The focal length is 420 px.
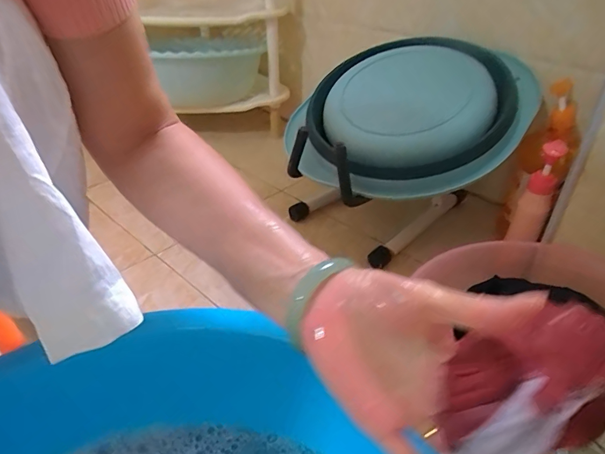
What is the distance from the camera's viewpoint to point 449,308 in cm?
23.0

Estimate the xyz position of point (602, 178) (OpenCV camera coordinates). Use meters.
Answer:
(0.376, -0.061, 0.510)

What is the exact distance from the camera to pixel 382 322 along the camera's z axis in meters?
0.245

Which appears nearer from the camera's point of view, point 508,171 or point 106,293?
point 106,293

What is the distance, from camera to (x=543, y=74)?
757mm

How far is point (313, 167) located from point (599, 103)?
0.481 metres

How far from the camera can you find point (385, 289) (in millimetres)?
245

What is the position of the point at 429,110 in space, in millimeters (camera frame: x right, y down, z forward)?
(217, -198, 705)

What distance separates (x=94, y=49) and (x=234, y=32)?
1.049m

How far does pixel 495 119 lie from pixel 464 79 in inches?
3.38

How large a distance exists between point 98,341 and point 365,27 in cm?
83.4

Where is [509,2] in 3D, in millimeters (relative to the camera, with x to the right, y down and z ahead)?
(343, -373, 685)

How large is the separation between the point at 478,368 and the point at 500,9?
735 millimetres

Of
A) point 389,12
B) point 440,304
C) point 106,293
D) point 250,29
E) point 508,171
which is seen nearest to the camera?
point 440,304

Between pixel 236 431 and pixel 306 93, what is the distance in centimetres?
89.8

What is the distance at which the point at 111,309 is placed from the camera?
0.267m

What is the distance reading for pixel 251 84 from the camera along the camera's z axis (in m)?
1.062

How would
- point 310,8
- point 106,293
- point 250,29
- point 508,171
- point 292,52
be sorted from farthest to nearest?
point 250,29
point 292,52
point 310,8
point 508,171
point 106,293

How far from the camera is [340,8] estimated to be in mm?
921

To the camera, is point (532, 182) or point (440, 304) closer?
point (440, 304)

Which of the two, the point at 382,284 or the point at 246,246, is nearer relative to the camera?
the point at 382,284

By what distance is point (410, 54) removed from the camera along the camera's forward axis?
0.705 metres

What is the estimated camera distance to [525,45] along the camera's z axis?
0.731m
